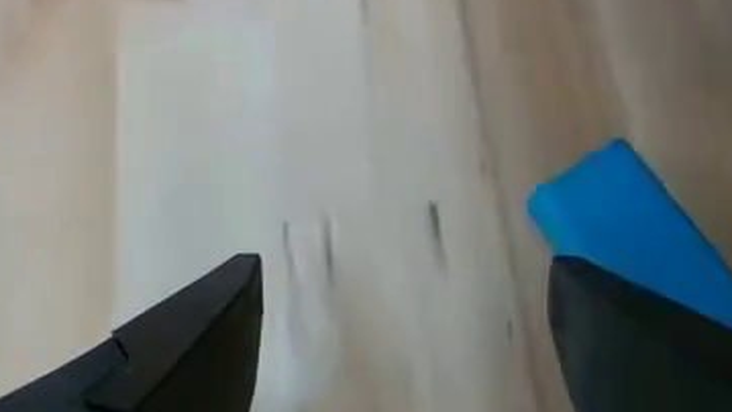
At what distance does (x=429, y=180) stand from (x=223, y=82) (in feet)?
0.20

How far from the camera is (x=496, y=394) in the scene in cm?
14.9

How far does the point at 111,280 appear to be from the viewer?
0.16 metres

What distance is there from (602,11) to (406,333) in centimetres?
9.5

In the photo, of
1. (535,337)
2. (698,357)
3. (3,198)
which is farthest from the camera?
(3,198)

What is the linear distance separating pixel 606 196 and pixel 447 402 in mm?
57

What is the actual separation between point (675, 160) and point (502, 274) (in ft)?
0.16

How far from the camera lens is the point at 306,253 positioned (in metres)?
0.16

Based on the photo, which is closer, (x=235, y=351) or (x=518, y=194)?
(x=235, y=351)

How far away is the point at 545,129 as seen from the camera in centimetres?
16.2

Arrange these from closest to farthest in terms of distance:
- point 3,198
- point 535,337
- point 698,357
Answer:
point 698,357, point 535,337, point 3,198

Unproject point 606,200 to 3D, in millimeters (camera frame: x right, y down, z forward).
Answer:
(51, -1, 143)

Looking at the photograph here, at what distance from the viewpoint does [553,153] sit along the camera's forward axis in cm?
16.0

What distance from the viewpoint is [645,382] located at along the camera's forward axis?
0.08 metres

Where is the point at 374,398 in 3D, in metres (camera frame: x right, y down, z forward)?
(0.002, 0.043, 0.151)

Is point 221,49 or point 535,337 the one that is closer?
point 535,337

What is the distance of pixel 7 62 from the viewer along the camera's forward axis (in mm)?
183

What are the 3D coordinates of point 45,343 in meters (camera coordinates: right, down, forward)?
(-0.079, 0.034, 0.162)

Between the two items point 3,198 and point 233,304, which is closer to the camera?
point 233,304

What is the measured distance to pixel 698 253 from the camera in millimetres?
136

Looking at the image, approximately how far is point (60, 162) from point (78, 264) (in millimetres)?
29

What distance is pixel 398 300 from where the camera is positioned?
156 millimetres

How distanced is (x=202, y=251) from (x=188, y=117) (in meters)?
0.04
